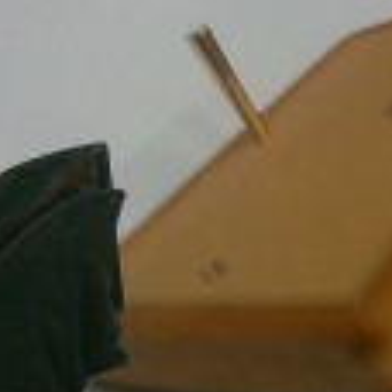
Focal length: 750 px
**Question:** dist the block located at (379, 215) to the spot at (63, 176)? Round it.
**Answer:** 0.09 m

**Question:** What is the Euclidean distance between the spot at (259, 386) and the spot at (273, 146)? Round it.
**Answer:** 0.09 m

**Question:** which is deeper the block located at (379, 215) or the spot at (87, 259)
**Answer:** the block located at (379, 215)

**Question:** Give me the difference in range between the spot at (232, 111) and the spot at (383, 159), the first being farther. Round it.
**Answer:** 0.12 m

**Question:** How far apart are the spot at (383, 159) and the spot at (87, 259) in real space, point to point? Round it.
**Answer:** 0.11 m

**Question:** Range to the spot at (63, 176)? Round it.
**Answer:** 0.09 m

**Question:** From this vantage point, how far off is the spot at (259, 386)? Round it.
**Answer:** 0.16 m

